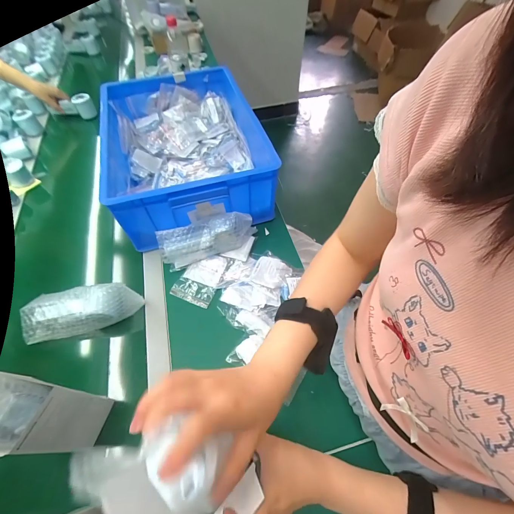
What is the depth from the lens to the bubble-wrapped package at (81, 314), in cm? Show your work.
Edges: (20, 321), (144, 299)
True span across the line of sight: about 23.0 cm
Span in pixels = sqrt((144 - 20)^2 + (321 - 299)^2) = 126 px
Focal length: about 270 px
Depth = focal length * true span / span in pixels = 270 * 23.0 / 126 = 49.3 cm
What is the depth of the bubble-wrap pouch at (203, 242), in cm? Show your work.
Edges: (159, 249), (251, 223)
True span across the line of sight: about 20.4 cm
Span in pixels = sqrt((251 - 159)^2 + (249 - 223)^2) = 96 px
Depth = focal length * true span / span in pixels = 270 * 20.4 / 96 = 57.4 cm
